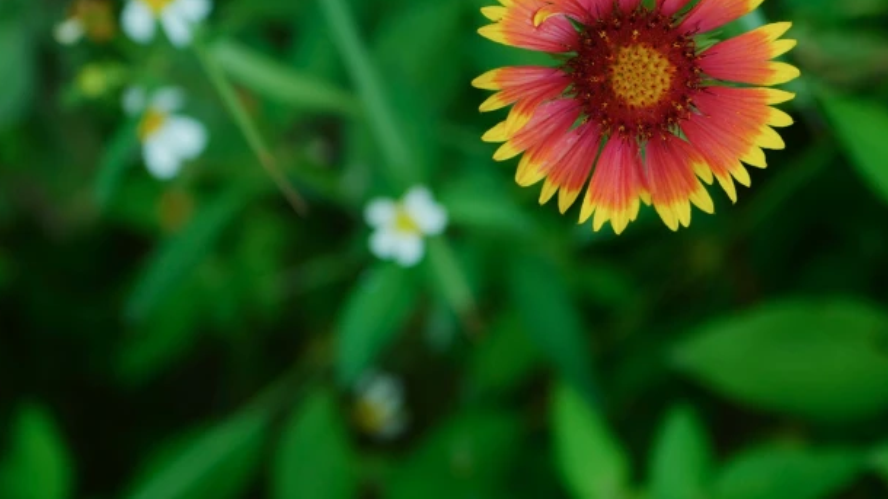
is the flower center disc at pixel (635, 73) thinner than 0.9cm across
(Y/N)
N
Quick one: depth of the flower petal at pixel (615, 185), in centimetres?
Roughly 22.6cm
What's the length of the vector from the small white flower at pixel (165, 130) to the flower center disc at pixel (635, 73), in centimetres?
Roughly 12.9cm
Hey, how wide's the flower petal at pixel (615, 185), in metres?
Roughly 0.009m
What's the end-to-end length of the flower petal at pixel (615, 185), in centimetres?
Roughly 1.6cm
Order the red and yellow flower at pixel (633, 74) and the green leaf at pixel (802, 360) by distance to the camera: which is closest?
The red and yellow flower
